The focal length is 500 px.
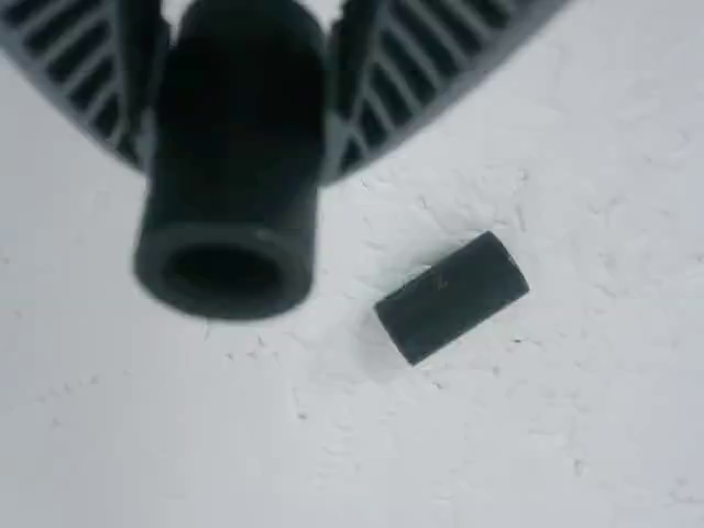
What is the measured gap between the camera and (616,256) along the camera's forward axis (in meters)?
0.230

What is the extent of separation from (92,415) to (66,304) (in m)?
0.063

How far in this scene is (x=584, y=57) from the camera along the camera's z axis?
25.4cm

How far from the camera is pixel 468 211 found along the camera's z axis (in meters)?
0.249

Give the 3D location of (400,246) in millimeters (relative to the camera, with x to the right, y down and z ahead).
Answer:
(28, -5, 252)

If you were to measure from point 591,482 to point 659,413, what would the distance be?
41 mm

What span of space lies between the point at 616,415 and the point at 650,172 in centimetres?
11.3

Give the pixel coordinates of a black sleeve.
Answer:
(231, 220)

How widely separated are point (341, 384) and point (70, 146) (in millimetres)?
206

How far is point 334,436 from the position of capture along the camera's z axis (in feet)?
0.773

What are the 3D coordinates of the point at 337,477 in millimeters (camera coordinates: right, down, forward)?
(-4, 102, 231)

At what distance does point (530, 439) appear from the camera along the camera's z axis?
0.718ft

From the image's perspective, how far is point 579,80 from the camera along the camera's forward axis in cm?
25.3

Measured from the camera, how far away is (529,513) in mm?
212

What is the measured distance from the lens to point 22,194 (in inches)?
11.49
